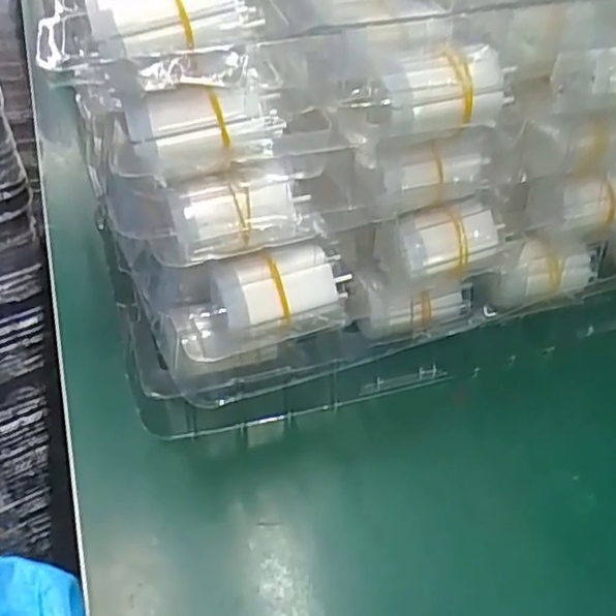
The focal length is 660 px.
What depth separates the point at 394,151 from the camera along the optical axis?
30.8 cm

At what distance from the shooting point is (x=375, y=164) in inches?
11.88

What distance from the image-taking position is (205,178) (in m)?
0.285

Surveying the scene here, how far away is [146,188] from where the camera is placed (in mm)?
275

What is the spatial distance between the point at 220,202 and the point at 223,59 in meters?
0.068

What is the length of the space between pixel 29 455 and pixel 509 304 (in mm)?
577

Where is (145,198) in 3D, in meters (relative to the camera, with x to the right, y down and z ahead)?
(-0.068, -0.046, 0.277)

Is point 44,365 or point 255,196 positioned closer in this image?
point 255,196

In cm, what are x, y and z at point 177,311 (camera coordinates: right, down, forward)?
(-6.4, 0.2, 32.1)

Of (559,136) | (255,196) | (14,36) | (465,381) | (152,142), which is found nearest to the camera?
(152,142)

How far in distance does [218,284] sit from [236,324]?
20 millimetres

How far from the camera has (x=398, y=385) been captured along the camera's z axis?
0.358m

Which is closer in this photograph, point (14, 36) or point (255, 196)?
point (255, 196)

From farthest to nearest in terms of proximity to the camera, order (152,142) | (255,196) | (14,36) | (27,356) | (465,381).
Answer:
1. (14,36)
2. (27,356)
3. (465,381)
4. (255,196)
5. (152,142)

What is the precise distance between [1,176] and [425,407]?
388 mm

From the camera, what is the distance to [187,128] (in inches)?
10.56

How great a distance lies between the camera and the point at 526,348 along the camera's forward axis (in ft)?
1.234

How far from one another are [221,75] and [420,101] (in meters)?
0.092

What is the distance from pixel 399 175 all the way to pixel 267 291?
8.8cm

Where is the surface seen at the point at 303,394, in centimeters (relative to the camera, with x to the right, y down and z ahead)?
(-0.2, 4.5, 34.4)

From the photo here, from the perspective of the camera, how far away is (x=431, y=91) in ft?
0.929

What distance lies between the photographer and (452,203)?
0.337m

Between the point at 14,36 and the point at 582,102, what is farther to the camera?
the point at 14,36
